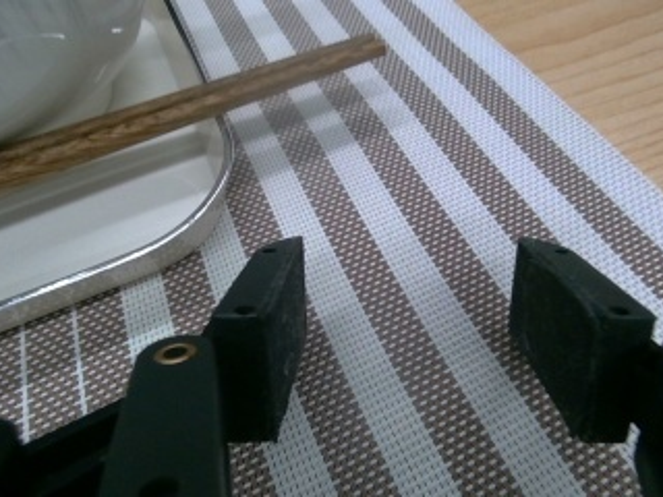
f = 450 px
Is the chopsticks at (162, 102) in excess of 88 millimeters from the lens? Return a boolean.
True
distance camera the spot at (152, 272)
Maybe 12.1 centimeters.
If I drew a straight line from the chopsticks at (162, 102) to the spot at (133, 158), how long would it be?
They're about 2.8 centimeters apart.
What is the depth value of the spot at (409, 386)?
Roughly 10.3 centimeters from the viewpoint.
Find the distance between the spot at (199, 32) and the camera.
Roughly 18.9 centimeters.
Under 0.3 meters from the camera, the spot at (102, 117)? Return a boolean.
True
